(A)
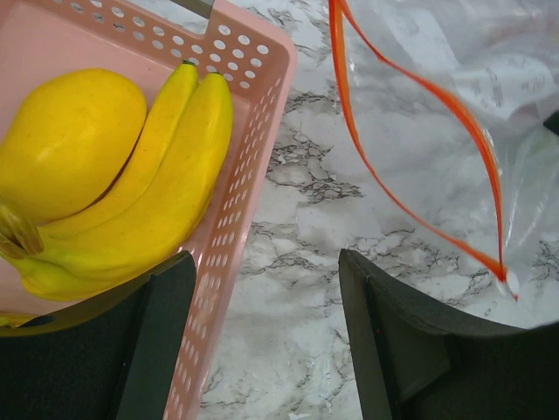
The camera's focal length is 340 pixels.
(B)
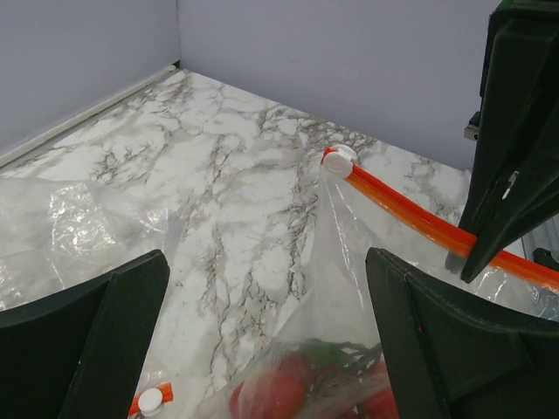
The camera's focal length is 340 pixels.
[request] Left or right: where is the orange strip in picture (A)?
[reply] right
